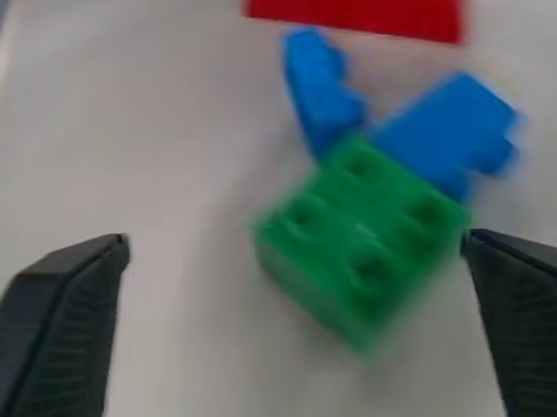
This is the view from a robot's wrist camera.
Given the green block at (360, 235) and the small blue block at (330, 113), the farther one from the lens is the small blue block.
For the green block at (360, 235), the width is three centimetres.
The segment joining the small blue block at (330, 113) and the green block at (360, 235) has a length of four centimetres.
